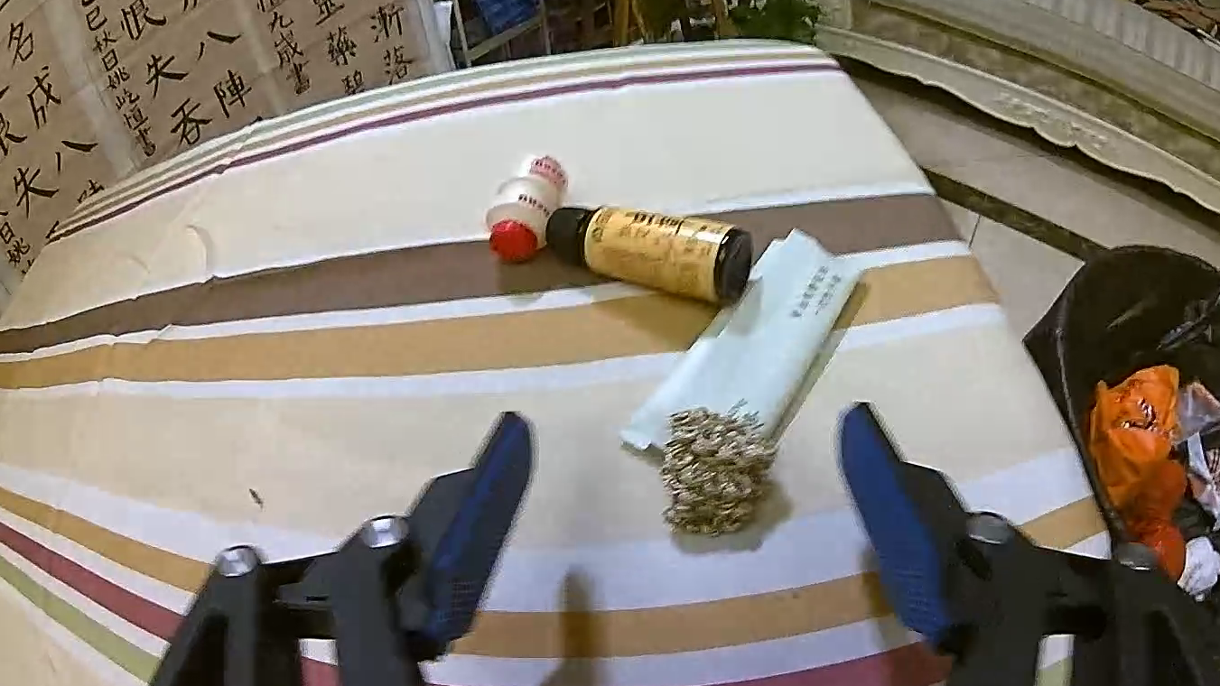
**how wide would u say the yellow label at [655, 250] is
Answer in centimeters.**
2.2 centimeters

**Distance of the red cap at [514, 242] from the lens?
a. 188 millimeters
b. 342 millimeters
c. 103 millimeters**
a

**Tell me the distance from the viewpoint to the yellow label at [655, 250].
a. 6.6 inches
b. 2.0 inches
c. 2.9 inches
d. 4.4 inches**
a

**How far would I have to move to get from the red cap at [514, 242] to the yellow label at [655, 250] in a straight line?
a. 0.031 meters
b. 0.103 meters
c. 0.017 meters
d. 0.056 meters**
d

